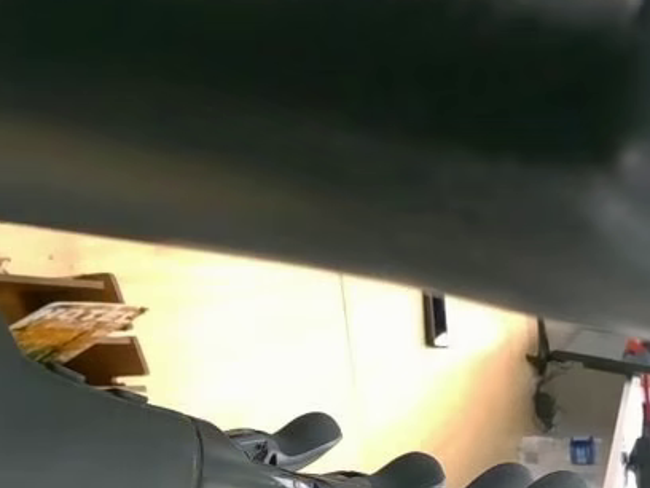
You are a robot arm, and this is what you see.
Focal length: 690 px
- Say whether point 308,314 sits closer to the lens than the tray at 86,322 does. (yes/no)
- no
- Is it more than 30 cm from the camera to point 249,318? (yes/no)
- yes
